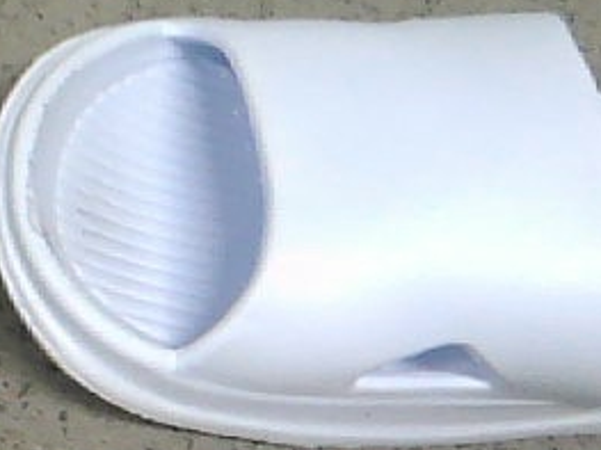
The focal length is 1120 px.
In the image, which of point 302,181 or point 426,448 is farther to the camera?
point 426,448

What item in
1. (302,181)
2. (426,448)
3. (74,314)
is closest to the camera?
(74,314)

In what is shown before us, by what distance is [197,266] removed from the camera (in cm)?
21.7

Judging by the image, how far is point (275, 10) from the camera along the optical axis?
29.7cm

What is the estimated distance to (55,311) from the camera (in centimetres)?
19.7

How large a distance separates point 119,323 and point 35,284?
1.7 cm

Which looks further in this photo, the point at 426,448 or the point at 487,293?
the point at 426,448

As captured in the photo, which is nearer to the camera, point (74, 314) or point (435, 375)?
point (74, 314)

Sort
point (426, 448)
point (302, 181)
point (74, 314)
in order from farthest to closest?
1. point (426, 448)
2. point (302, 181)
3. point (74, 314)

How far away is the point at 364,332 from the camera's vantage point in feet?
0.70

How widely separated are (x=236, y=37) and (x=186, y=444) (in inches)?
3.35

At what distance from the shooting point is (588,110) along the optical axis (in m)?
0.25

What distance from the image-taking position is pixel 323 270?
8.32 inches

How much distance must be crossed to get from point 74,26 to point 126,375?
98 mm

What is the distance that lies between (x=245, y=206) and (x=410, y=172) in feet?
0.11

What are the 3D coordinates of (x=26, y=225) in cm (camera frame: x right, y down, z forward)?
(-4.9, 0.0, 19.7)

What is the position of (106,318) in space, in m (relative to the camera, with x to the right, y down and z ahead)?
(-0.035, 0.017, 0.199)

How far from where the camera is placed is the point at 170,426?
22.9 cm

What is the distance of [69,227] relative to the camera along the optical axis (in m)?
0.20

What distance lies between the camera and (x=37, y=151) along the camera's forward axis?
0.20 m

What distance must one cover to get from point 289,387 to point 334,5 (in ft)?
0.43

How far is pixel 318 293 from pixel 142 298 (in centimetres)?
3.3

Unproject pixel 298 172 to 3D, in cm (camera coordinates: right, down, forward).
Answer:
(0.0, -1.0, 21.6)
